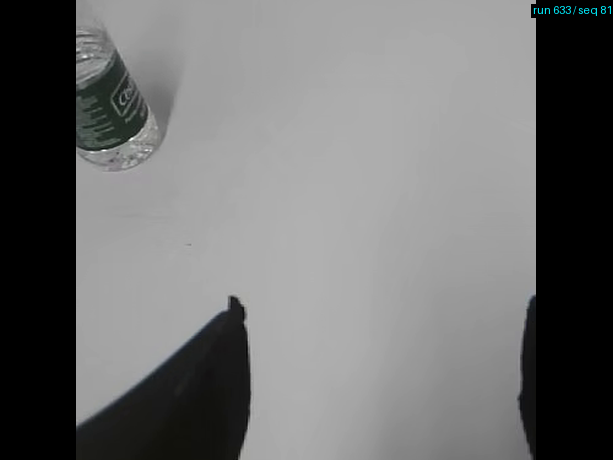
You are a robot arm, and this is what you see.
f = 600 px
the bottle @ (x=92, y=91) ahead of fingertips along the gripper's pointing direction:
30 centimeters
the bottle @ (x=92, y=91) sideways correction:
left: 18 centimeters
